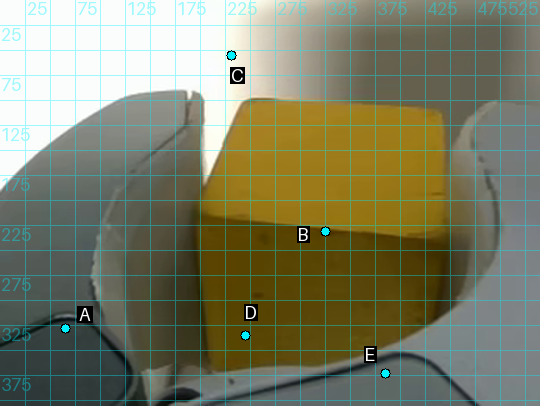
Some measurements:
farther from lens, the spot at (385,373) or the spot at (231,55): The spot at (231,55).
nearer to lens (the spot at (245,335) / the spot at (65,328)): The spot at (65,328).
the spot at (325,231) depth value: 0.105m.
